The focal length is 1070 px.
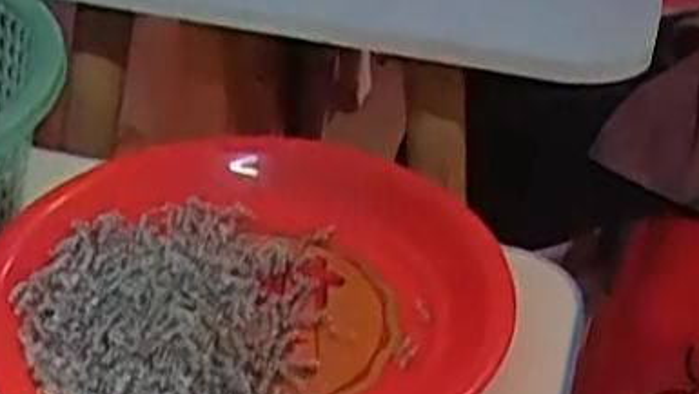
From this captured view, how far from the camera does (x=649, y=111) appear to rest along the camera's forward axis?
0.81m

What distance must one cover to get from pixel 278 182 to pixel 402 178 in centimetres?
6.6

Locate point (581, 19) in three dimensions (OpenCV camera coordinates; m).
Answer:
(0.162, -0.124, 0.752)

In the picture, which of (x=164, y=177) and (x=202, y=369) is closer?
(x=202, y=369)

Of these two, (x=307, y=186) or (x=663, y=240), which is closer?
(x=307, y=186)

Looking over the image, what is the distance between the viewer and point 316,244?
52.7 centimetres

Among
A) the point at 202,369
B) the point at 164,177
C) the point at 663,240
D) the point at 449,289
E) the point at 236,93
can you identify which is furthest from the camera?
the point at 236,93

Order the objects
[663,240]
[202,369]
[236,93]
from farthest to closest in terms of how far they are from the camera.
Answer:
[236,93] > [663,240] > [202,369]

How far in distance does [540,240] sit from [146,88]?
28.19 inches

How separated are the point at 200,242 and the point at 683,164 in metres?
0.49

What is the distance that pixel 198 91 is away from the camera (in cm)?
154.9

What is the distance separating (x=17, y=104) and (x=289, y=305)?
0.15 metres

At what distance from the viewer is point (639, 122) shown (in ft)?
2.72

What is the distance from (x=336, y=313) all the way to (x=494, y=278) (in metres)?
0.07

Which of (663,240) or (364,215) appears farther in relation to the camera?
(663,240)

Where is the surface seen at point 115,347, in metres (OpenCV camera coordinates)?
(-0.097, 0.063, 0.446)

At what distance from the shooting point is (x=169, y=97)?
5.162ft

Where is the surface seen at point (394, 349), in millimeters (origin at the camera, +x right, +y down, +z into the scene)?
(20, 67, 470)

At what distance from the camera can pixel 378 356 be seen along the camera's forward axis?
0.47 meters

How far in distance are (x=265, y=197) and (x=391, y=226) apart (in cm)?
7.0

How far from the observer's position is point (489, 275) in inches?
19.42

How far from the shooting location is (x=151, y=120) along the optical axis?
1.63m

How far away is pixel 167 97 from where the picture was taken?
157.6 centimetres
